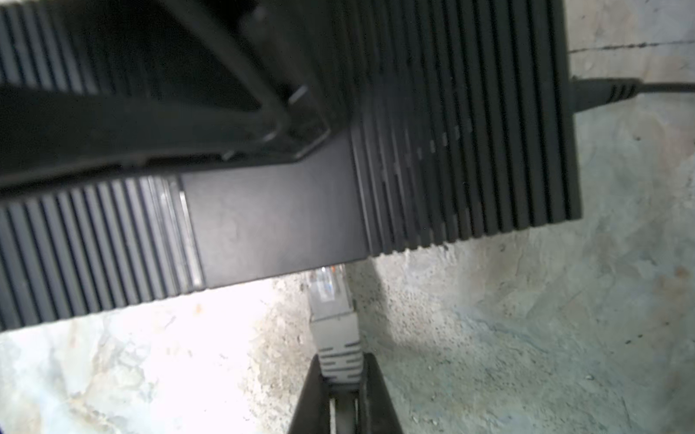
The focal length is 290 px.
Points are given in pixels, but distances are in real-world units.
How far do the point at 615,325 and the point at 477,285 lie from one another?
0.051 meters

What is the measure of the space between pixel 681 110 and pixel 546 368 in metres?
0.090

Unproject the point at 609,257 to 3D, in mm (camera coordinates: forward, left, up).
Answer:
(100, -87, -12)

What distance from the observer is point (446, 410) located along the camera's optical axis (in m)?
0.106

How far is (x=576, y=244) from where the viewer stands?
3.87 inches

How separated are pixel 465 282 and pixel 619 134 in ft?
0.215

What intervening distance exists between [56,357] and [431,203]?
0.421 ft

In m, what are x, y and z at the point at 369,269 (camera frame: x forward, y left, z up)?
(0.097, -0.007, -0.016)

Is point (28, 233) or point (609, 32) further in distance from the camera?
point (609, 32)

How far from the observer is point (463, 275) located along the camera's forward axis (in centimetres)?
9.8

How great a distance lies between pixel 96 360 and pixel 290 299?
0.222ft

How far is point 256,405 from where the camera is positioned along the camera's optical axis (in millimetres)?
103

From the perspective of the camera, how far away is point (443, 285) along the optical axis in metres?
0.099

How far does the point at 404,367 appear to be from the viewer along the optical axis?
0.103 metres

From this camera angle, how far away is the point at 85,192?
6.5 cm

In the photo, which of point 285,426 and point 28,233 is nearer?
point 28,233

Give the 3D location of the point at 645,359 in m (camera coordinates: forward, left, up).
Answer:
(0.106, -0.104, -0.046)

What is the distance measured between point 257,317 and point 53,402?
7.5 centimetres

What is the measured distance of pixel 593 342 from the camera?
10.4cm

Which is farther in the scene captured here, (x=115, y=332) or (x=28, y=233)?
(x=115, y=332)

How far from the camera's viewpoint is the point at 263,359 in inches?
3.96
